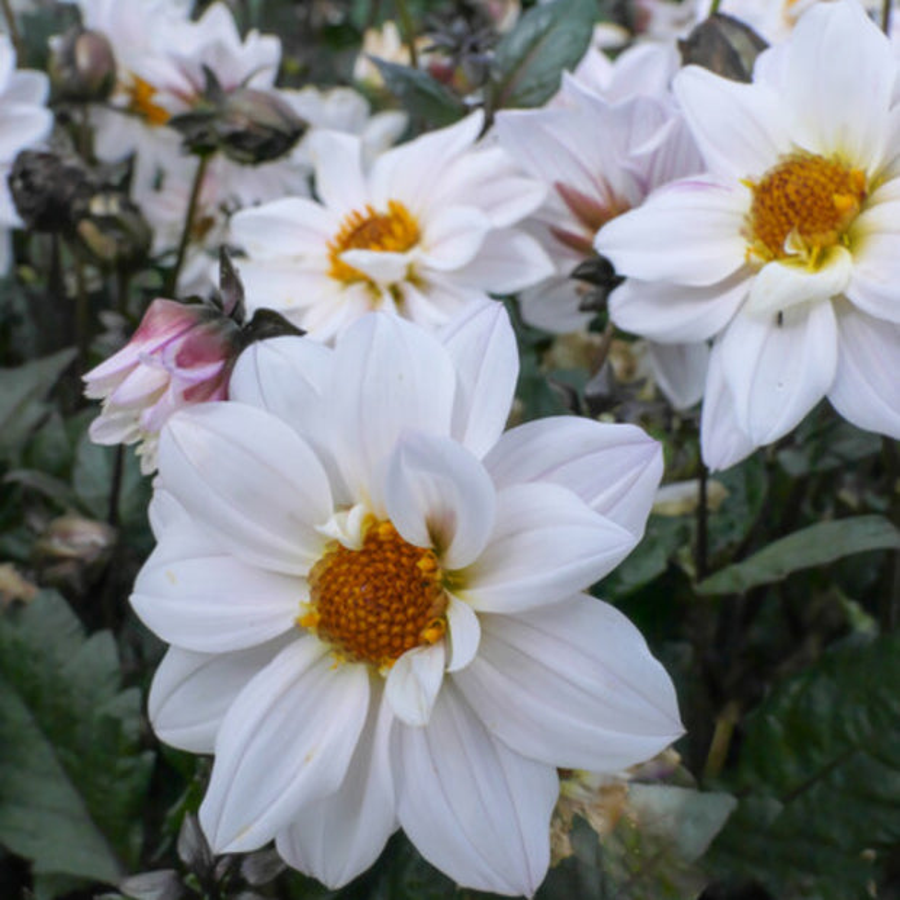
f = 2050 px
What's the distance from my viewpoint to the white dahlia flower at x=398, y=604? In mm, please.
Approximately 345 mm
How far back from the lens is the flower disc florets at x=378, y=598? In mm, please.
Approximately 344 mm
What depth would a depth sensor at the camera report for the white petal at x=572, y=687? In mm, please.
Approximately 333 mm
For this image, is the point at x=16, y=592 less than 900 mm away from the camera?
Yes
Depth reading at the point at x=196, y=717? In mm, please.
Approximately 349 mm
Camera distance of the point at x=336, y=697? In mm, please.
Approximately 346 mm
Estimate depth: the point at x=452, y=201. In mm, please.
Approximately 476 mm
Kindly provide the distance between the flower disc florets at x=378, y=598 and the white dahlia flower at x=398, y=604. In mm, please.
Approximately 4 mm
